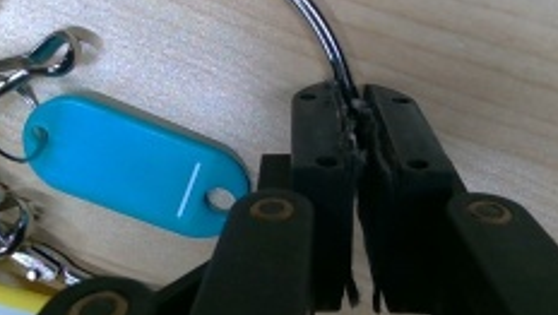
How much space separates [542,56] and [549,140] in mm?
18

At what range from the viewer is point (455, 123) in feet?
0.347

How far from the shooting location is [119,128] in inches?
4.29

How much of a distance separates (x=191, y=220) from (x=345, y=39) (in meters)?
0.050

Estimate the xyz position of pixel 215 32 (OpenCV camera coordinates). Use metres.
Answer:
(-0.013, -0.025, 0.103)

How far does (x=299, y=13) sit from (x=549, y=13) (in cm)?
4.8

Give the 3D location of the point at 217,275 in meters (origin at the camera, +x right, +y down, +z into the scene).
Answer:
(-0.007, 0.013, 0.061)

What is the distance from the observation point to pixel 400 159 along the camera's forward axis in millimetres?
74

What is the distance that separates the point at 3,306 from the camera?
0.124 m

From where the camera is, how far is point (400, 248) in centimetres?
7.6

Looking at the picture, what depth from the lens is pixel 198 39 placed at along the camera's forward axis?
0.340ft

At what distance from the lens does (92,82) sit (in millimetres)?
109

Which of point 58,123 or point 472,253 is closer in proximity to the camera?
point 472,253

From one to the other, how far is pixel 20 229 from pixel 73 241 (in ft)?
0.038

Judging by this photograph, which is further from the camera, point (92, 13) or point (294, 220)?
point (92, 13)

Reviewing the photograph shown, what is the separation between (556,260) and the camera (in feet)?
0.198

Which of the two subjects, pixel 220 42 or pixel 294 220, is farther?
pixel 220 42

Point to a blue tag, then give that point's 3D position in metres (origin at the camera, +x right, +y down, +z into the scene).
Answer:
(128, 167), at (-0.031, 0.002, 0.111)
